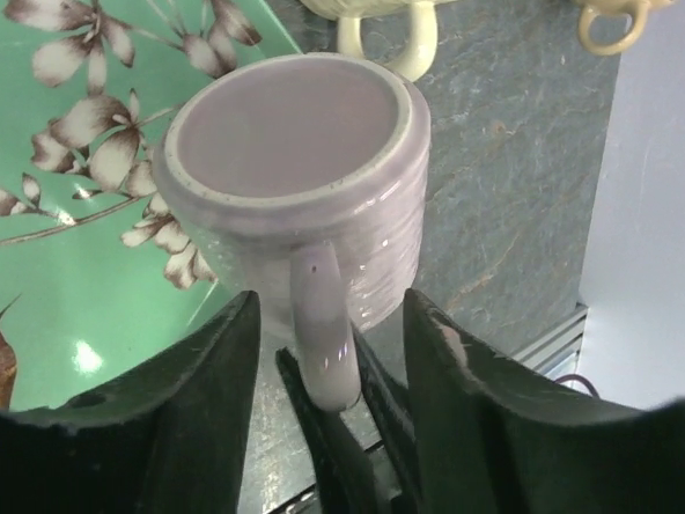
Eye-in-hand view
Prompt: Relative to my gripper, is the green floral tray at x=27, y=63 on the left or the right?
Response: Left.

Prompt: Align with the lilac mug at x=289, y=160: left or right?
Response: Left.

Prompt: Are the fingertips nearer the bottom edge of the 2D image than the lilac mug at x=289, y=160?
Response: Yes.

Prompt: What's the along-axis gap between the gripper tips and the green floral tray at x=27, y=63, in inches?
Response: About 3.9 inches.

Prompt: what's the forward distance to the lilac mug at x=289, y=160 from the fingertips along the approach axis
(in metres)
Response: About 0.045 metres.

